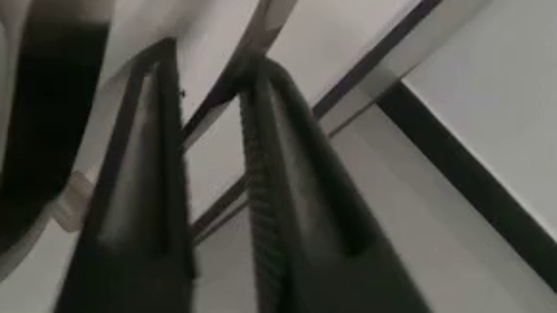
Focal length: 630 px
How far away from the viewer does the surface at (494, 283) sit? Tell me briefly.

The surface at (494, 283) sits 4.0 ft from the camera.

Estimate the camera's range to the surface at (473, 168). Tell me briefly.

From the lens, the surface at (473, 168) is about 4.0 ft away.

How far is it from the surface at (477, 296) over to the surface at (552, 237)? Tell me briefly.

A string stretched from the surface at (477, 296) to the surface at (552, 237) would measure 0.6 ft.

